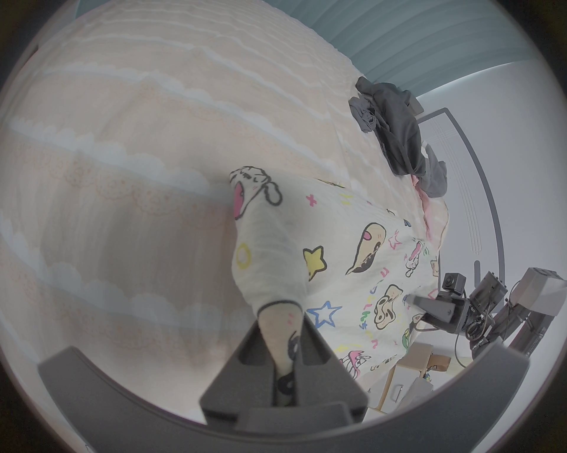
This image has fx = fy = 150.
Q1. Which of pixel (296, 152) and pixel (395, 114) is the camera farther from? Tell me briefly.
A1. When pixel (296, 152) and pixel (395, 114) are compared by camera distance, the farther is pixel (395, 114).

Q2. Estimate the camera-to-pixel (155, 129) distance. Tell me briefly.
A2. The estimated depth of pixel (155, 129) from the camera is 7.2 cm.

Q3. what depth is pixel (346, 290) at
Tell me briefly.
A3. From the viewpoint of this photo, pixel (346, 290) is 9.9 cm away.

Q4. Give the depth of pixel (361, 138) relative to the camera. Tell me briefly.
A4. In camera coordinates, pixel (361, 138) has a depth of 24.0 cm.

